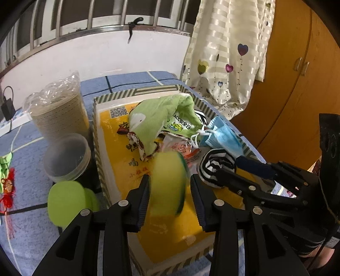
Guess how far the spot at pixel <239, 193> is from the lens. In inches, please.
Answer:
Maybe 4.2 inches.
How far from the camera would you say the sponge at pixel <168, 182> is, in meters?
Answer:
The sponge at pixel <168, 182> sits about 0.095 meters away.
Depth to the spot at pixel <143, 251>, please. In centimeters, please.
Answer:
11.0 centimeters.
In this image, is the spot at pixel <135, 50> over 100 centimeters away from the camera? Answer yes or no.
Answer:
No.
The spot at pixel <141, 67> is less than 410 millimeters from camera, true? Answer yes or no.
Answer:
No.
